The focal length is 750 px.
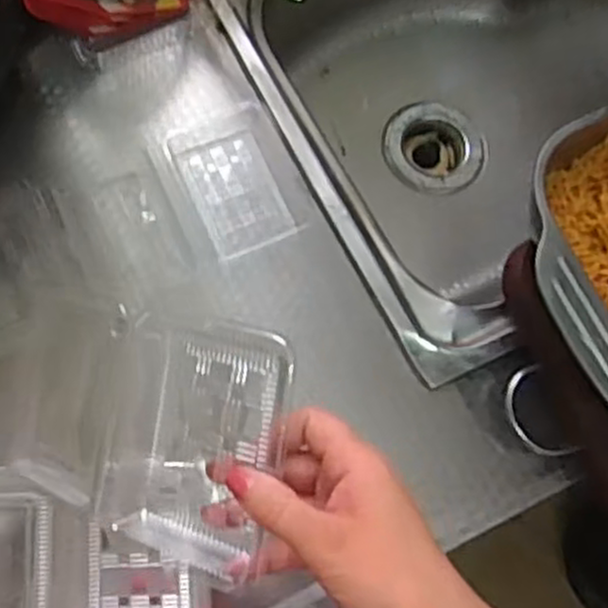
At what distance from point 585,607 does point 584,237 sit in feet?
3.10

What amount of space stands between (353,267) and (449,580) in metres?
0.29

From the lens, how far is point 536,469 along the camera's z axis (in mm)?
575

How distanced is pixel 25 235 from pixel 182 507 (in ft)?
0.83

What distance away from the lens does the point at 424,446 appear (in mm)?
563

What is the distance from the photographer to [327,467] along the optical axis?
1.144 ft

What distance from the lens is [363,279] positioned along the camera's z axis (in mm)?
577

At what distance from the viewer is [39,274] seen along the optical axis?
52.4 centimetres

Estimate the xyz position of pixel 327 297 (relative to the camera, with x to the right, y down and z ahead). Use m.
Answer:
(0.013, -0.007, 0.572)

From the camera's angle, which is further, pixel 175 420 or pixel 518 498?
pixel 518 498

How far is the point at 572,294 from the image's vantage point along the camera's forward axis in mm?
501

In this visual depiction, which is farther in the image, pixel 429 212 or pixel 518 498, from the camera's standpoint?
pixel 429 212

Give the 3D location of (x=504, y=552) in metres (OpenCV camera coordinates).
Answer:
(0.315, 0.402, 1.364)

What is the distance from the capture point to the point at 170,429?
0.39 m

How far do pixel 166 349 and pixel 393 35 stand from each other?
618mm

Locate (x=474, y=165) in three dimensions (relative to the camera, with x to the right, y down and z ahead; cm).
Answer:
(18.0, -15.5, 85.0)

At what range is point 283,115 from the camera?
1.960 ft

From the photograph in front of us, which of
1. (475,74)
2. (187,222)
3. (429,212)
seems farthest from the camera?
(475,74)

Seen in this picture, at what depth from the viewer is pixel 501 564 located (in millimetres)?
1357

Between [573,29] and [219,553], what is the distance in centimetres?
78.5

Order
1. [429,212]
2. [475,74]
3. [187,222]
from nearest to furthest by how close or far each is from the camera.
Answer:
1. [187,222]
2. [429,212]
3. [475,74]

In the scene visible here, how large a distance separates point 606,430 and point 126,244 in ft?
1.13
